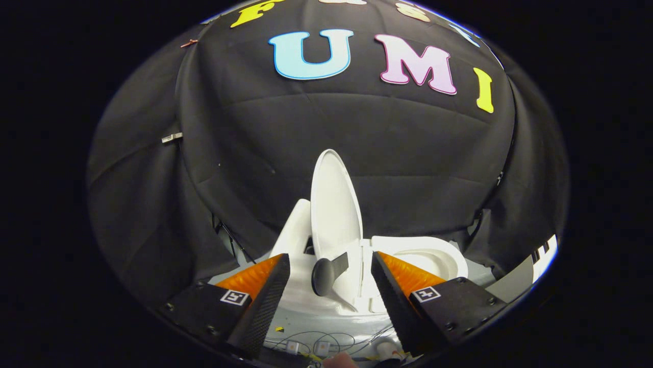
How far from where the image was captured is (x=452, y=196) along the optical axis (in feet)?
2.553

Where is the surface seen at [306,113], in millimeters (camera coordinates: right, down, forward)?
(-100, -337, 599)

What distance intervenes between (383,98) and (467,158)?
1.881ft

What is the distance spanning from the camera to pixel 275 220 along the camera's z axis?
103.0cm

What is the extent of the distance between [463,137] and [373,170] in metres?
0.528

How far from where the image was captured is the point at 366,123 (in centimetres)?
61.1

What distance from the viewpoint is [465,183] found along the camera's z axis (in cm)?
72.2

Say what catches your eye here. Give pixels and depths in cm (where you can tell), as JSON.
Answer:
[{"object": "white toilet", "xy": [327, 301]}, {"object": "white panel", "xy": [515, 283]}, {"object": "white tank", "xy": [295, 232], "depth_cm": 43.6}, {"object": "dark grey handle", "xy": [327, 273]}]

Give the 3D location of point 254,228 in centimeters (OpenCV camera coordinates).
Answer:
(-57.8, 36.9, 111.1)

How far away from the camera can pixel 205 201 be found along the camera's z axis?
2.911 feet

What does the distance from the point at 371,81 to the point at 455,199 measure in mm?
873

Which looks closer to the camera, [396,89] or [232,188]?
[396,89]

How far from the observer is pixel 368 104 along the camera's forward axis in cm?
56.7

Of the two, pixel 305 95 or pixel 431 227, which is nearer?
pixel 305 95

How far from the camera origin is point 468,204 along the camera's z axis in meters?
0.802

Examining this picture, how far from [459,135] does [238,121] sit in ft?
3.475

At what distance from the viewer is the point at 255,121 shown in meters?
0.615

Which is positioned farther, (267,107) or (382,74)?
(267,107)
